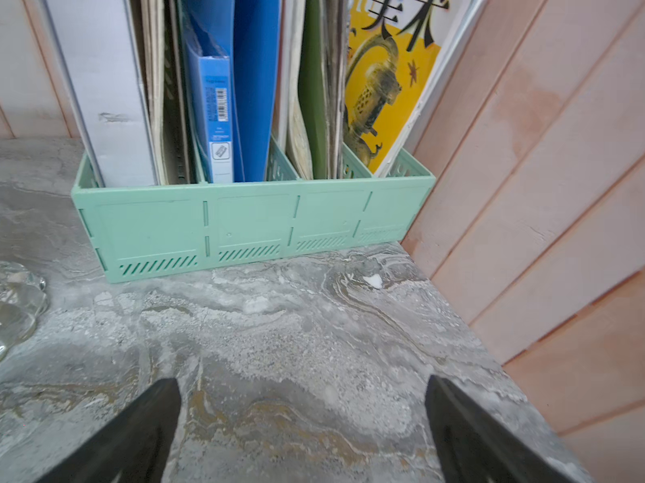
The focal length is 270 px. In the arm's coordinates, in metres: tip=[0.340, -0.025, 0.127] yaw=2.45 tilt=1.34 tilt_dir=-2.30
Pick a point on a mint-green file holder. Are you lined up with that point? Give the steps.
Mint-green file holder: at (157, 230)
Spot straight below the gripper: (277, 476)
Error right in the image ≈ -0.113 m
Error up in the image ≈ 0.130 m
Image right, in the arm's axes = (cos(yaw), sin(yaw)) = (cos(2.45), sin(2.45)) = (-0.770, 0.638)
Image up, in the arm's axes = (-sin(yaw), cos(yaw)) = (-0.638, -0.770)
Move = error right · image right + error up · image up = -0.113 · (-0.770, 0.638) + 0.130 · (-0.638, -0.770) = (0.004, -0.172) m
New position = tip + move = (0.340, -0.025) + (0.004, -0.172) = (0.344, -0.197) m
Length of the move = √(0.004² + (-0.172)²) = 0.172 m
Lined up (within 0.02 m)? 0.172 ≥ 0.02, so no
